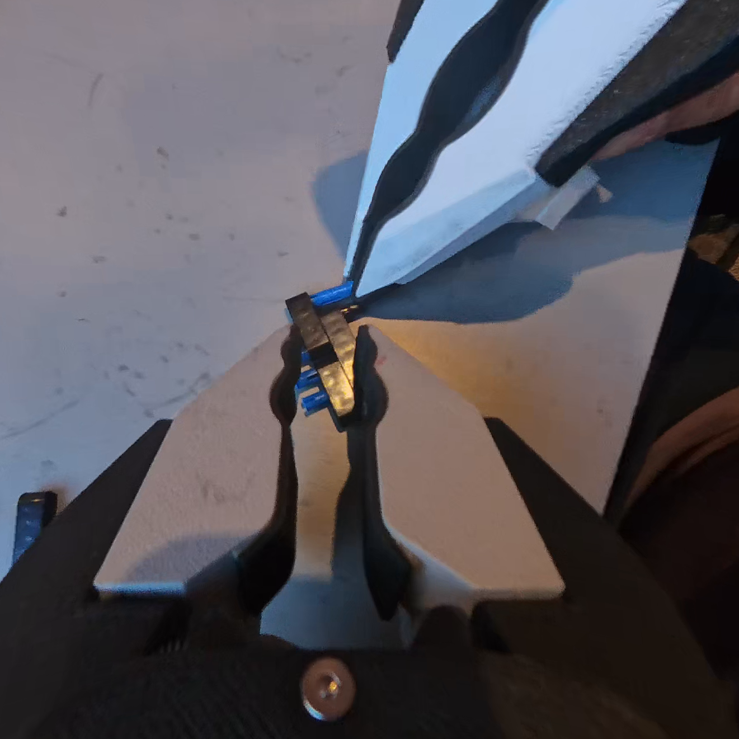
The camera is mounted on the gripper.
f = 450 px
| point 564,235 z-depth | 17 centimeters |
| camera range to point 607,176 | 18 centimeters |
| depth reading for point 316,691 | 5 centimeters |
| closer to viewer point 486,627 vs point 112,0 | point 486,627 |
| point 492,469 depth value | 8 centimeters |
| real distance point 607,176 to point 112,0 | 21 centimeters |
| point 334,154 depth | 17 centimeters |
